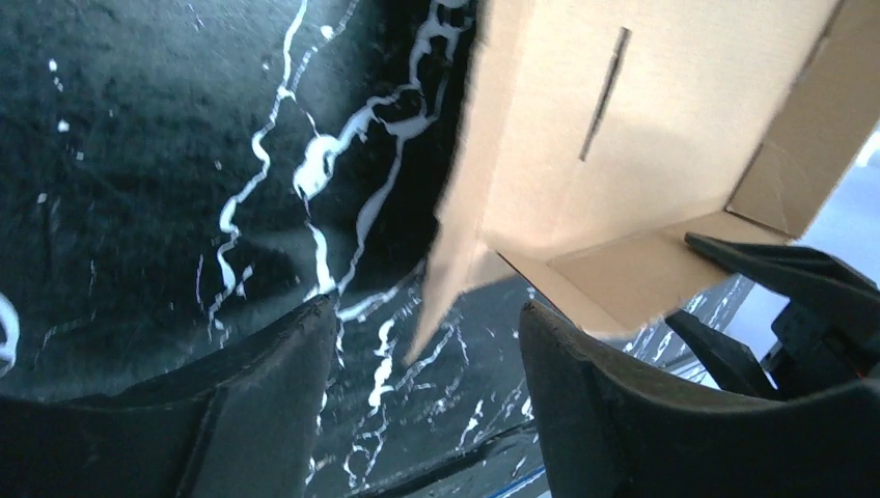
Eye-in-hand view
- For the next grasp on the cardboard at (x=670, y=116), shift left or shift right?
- It's right for the cardboard at (x=670, y=116).
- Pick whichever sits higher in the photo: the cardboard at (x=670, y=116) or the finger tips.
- In the photo, the cardboard at (x=670, y=116) appears higher than the finger tips.
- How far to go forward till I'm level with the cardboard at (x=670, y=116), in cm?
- The cardboard at (x=670, y=116) is 14.0 centimeters ahead.
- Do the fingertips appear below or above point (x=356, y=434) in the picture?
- The fingertips appear above point (x=356, y=434) in the picture.
